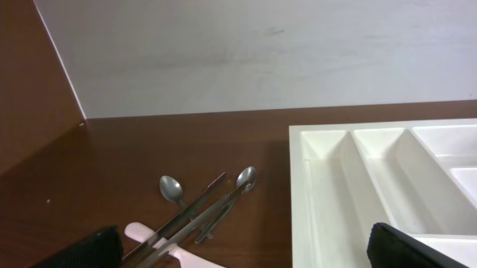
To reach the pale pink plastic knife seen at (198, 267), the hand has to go left.
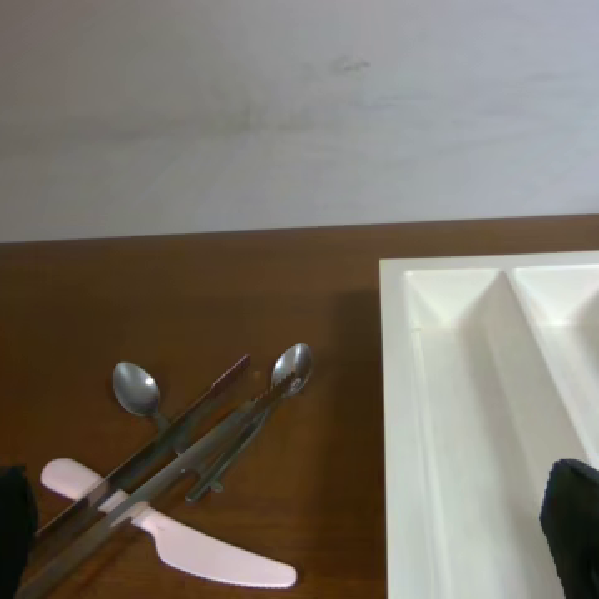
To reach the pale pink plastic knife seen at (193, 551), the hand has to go left.
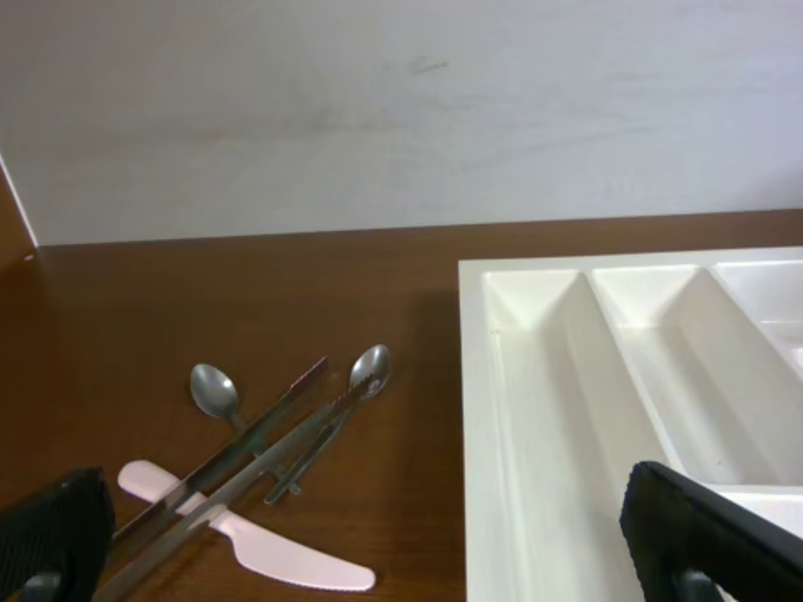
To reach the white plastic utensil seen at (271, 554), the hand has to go left.
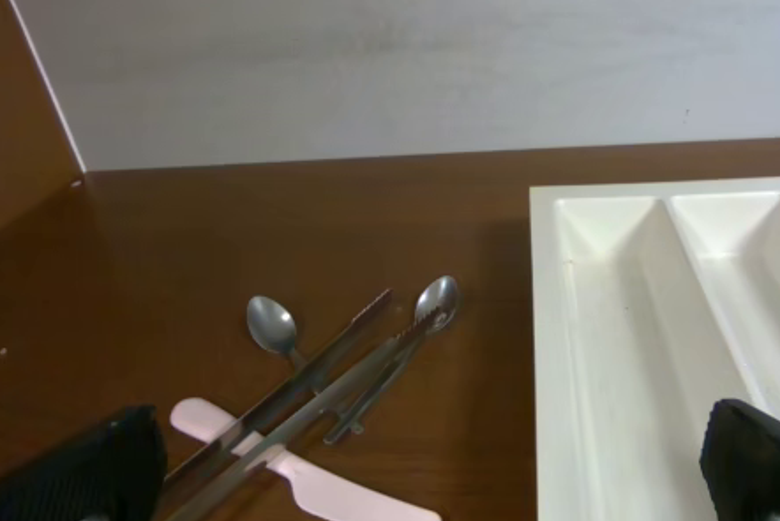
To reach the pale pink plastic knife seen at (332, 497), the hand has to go left.
